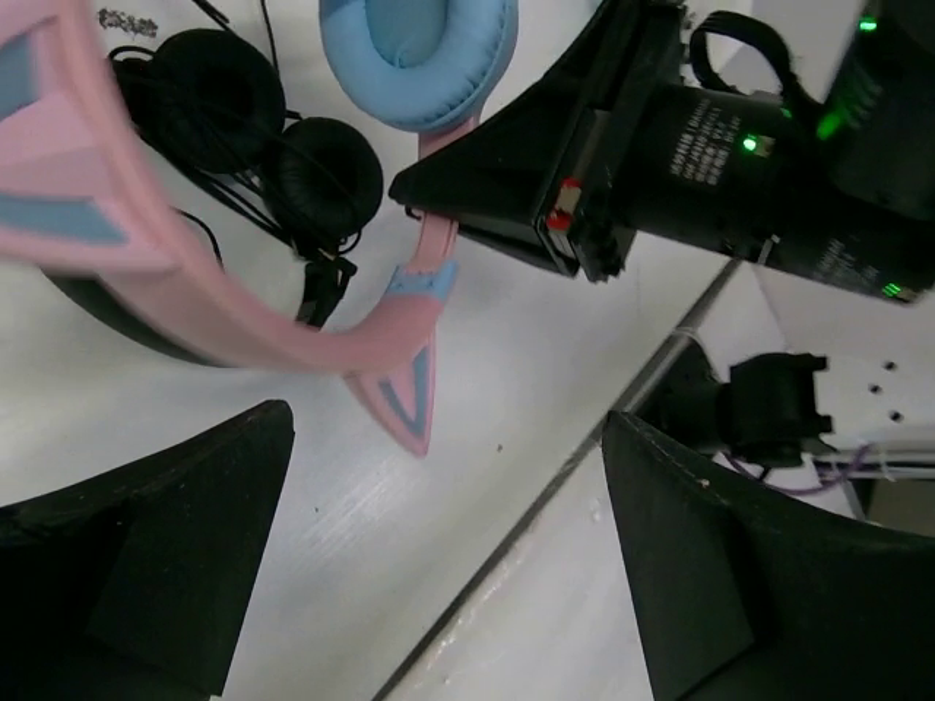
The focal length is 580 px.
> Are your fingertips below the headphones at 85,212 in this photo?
Yes.
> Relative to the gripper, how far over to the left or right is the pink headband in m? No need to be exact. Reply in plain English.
Around 0.07 m to the left.
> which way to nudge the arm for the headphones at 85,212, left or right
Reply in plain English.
Should be left.
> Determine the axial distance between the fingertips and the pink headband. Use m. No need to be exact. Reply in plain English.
Approximately 0.02 m.
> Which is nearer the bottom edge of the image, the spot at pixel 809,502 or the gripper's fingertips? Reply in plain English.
The spot at pixel 809,502 is nearer the bottom of the image than the gripper's fingertips.
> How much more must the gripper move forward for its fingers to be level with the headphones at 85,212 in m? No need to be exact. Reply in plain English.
Looks like 0.01 m.
